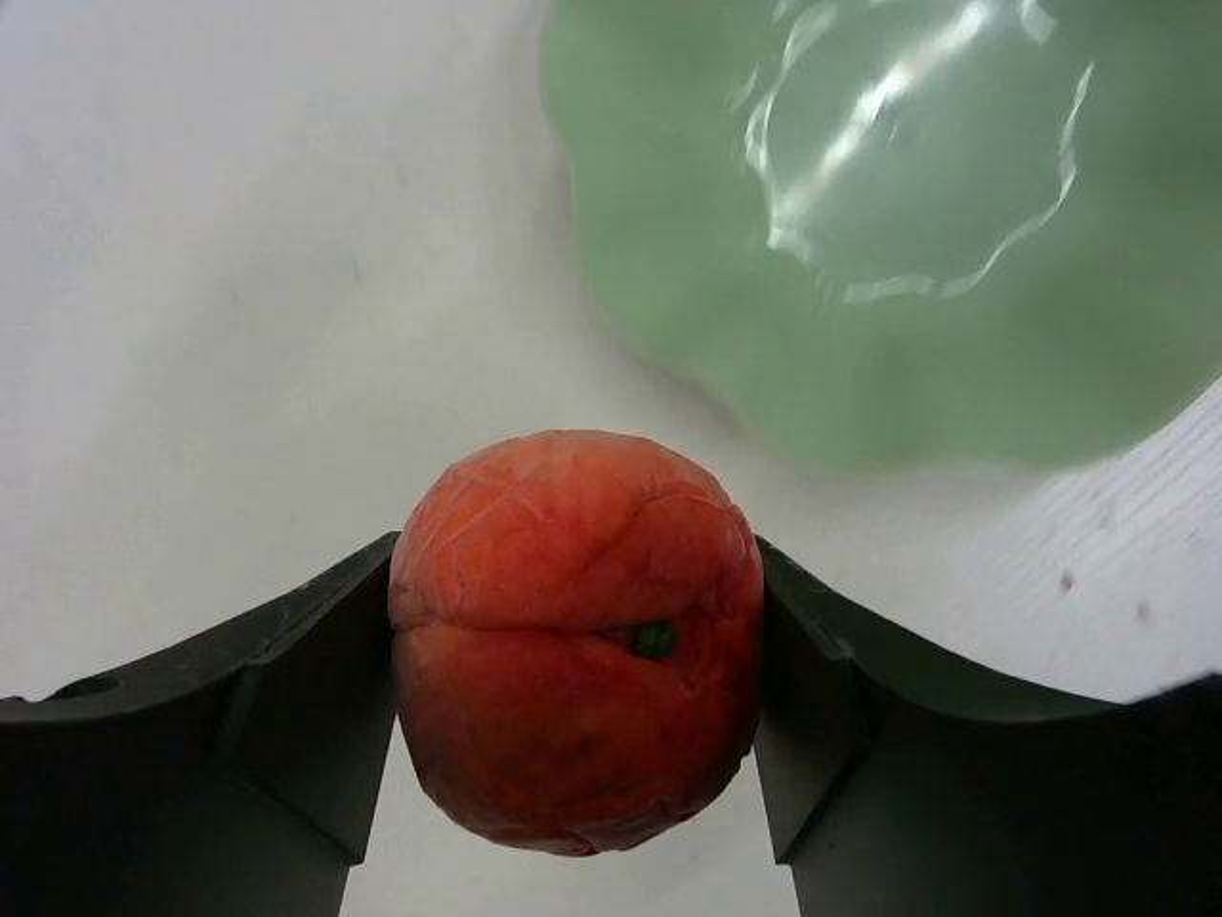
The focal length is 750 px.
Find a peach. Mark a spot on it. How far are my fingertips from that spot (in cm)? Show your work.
Where the fingertips would meet: at (572, 552), depth ≈ 14.9 cm
Peach: at (579, 574), depth ≈ 9.8 cm
Ahead = object depth - fingertip depth = 9.8 - 14.9 = -5.1 cm
Right of the fingertips ≈ 0.2 cm
Down from the fingertips ≈ -0.3 cm
Total distance = √(ahead² + right² + down²) = √((-5.1)² + 0.2² + (-0.3)²) = 5.1 cm
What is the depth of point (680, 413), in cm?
28.1
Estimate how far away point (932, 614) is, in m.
0.27
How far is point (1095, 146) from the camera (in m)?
0.24
